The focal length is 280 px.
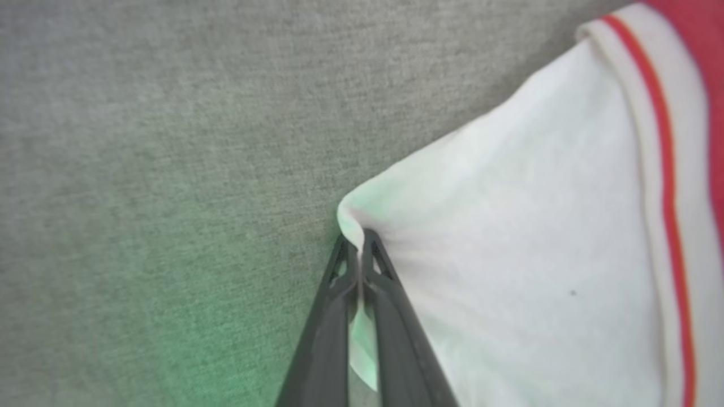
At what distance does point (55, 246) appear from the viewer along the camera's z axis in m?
0.075
